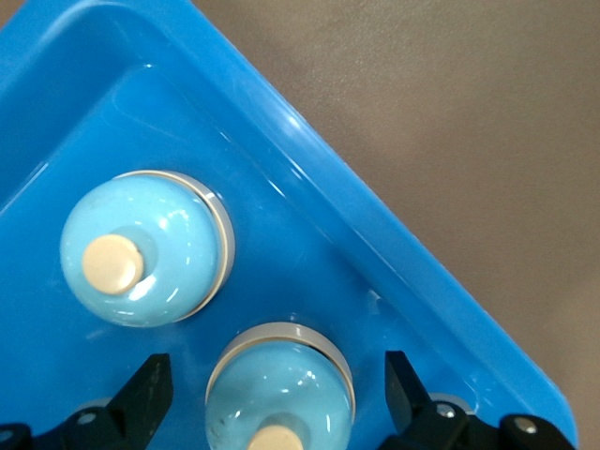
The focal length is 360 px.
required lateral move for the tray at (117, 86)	left
